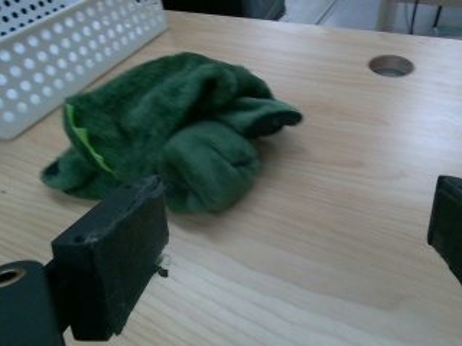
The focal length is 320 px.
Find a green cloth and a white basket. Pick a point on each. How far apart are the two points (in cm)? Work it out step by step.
Green cloth: pixel (172, 120), depth ≈ 21.0 cm
White basket: pixel (46, 43), depth ≈ 31.1 cm
Offset in the image plane ≈ 18.4 cm
Depth offset = 31.1 - 21.0 = 10.1 cm
Distance = √(offset in the image plane² + depth offset²) = √(18.4² + 10.1²) = 21.0 cm
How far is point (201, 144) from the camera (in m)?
0.21
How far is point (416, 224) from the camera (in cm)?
21.0
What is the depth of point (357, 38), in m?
0.40
